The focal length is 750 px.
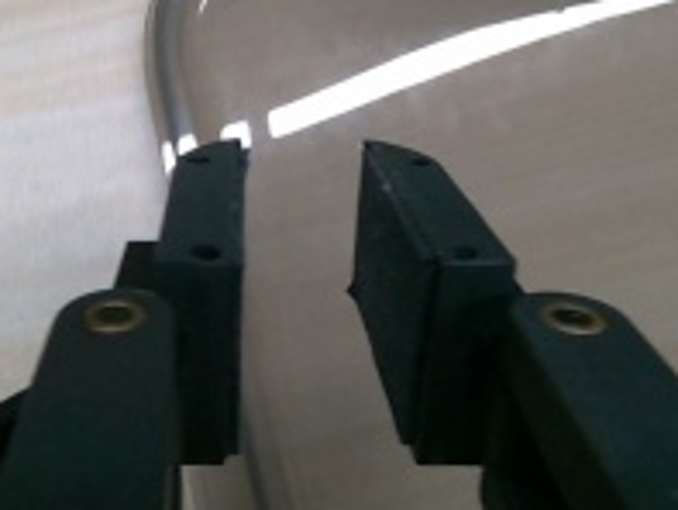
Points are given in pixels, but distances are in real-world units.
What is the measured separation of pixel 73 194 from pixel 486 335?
0.348 ft

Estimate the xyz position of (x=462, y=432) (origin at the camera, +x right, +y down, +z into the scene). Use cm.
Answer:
(1.3, 1.9, 8.5)

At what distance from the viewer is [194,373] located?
81 mm

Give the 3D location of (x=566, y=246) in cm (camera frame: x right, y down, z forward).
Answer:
(4.7, -0.2, 16.5)

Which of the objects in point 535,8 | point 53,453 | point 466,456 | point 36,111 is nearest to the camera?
point 53,453

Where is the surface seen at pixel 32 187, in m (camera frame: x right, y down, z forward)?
(-0.067, -0.014, 0.155)

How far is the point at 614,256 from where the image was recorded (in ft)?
0.544

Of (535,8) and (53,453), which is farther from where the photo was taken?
(535,8)

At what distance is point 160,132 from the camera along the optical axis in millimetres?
162

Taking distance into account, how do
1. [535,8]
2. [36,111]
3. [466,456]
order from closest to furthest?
[466,456] → [36,111] → [535,8]

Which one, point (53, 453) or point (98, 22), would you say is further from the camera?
point (98, 22)

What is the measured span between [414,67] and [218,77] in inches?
1.78

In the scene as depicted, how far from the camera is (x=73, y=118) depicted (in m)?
0.160

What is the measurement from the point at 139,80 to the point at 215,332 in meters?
0.103

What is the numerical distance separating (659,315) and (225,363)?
4.46 inches

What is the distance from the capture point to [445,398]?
3.27 inches

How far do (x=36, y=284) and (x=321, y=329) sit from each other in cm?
6.0

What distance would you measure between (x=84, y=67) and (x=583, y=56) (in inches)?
4.56

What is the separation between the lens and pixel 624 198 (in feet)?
0.557

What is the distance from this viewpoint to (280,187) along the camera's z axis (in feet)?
0.530

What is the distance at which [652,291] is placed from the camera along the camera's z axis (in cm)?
16.5

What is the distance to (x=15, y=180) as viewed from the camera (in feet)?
0.509
